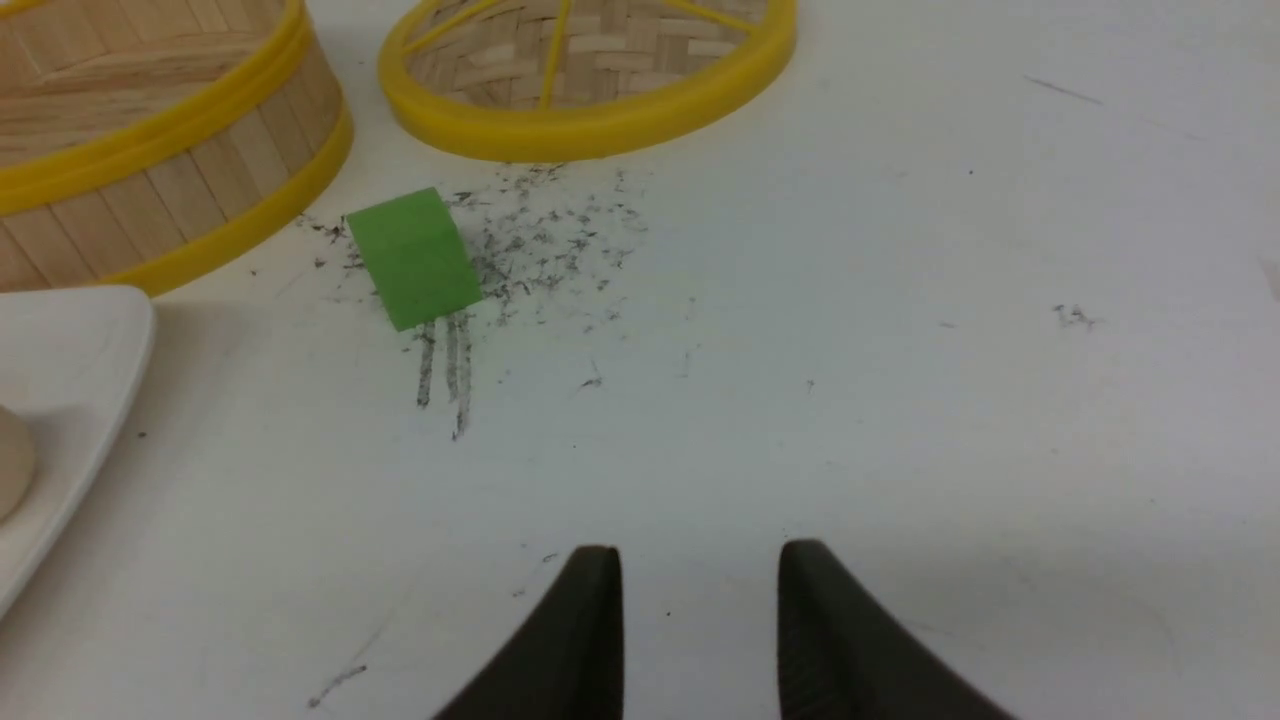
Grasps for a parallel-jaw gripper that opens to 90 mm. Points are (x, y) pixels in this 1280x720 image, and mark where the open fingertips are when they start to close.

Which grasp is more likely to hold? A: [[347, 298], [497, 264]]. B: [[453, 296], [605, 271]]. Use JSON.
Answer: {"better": "A", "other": "finger_hits_object"}

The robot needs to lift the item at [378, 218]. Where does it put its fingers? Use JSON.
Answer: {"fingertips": [[349, 304], [492, 252]]}

